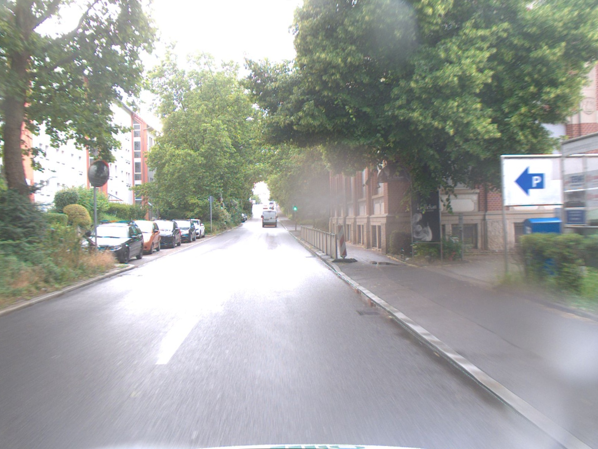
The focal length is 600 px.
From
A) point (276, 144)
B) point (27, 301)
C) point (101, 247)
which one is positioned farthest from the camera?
point (276, 144)

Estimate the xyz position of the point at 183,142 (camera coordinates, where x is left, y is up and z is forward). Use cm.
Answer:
(1144, 773, 5939)

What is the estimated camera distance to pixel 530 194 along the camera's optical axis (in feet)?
40.8

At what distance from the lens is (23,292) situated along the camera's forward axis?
38.4 feet

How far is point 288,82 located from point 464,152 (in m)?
5.92

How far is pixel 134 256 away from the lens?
79.0ft

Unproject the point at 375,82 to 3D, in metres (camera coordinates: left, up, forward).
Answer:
(-2.21, 3.91, 17.43)

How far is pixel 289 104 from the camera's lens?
18332 mm

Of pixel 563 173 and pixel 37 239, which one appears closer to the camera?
pixel 563 173

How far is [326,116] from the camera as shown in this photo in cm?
1733

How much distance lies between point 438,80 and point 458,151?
2.88 m

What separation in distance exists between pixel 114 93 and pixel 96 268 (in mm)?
6692

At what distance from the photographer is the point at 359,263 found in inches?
793

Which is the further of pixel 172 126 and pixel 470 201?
pixel 172 126

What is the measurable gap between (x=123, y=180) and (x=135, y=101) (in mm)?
50987

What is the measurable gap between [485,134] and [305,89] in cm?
565

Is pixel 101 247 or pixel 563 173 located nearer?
pixel 563 173

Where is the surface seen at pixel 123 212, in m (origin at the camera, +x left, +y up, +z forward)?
(15.07, 0.96, 51.45)

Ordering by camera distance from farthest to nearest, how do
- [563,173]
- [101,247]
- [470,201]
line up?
[470,201] > [101,247] > [563,173]

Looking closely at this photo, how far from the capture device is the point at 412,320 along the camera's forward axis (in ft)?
30.6

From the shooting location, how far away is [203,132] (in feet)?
178

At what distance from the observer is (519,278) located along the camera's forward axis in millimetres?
11465

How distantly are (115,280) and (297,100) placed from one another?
7264 mm
